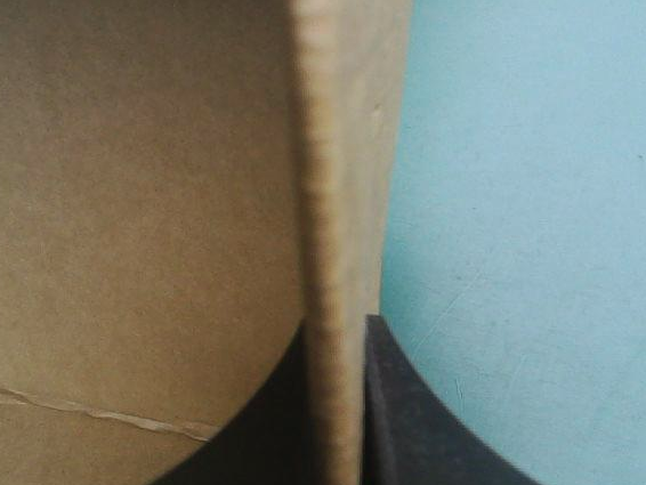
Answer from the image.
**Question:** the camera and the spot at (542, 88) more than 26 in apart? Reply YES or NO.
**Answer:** NO

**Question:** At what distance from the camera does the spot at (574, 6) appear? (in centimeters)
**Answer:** Depth: 33.1 cm.

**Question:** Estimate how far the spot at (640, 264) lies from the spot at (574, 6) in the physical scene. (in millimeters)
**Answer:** 159 mm

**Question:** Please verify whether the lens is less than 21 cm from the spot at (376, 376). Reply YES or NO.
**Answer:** YES

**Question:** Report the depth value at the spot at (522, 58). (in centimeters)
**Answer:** The depth is 32.7 cm.

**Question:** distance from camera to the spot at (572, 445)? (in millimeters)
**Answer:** Approximately 275 mm.

